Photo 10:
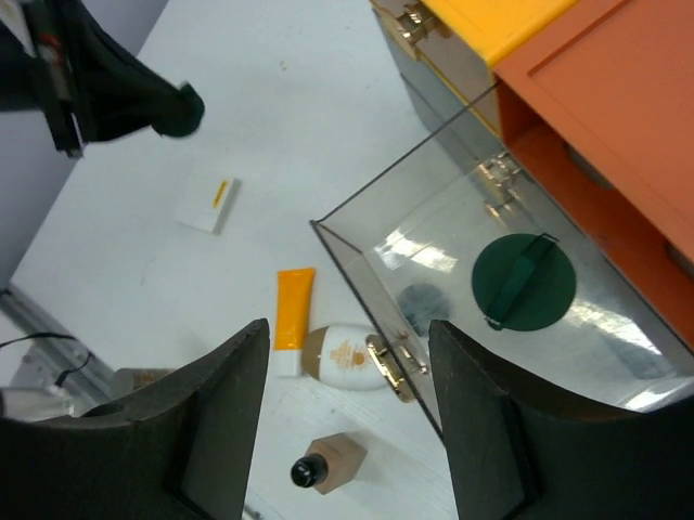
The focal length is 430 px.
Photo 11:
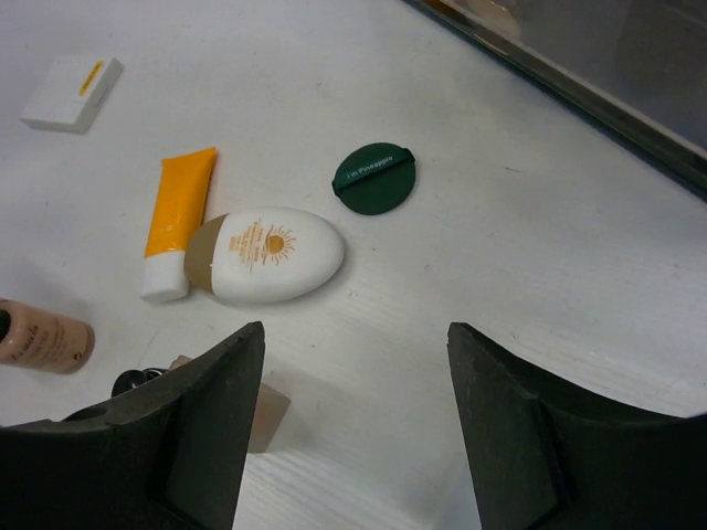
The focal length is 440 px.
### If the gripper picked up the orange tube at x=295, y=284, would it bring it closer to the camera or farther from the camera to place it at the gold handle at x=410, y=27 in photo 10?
Closer

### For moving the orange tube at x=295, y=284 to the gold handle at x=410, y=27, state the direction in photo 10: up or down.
Up

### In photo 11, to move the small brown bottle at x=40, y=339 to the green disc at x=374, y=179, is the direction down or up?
Up

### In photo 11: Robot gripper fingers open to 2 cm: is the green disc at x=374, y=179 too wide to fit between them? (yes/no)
Yes

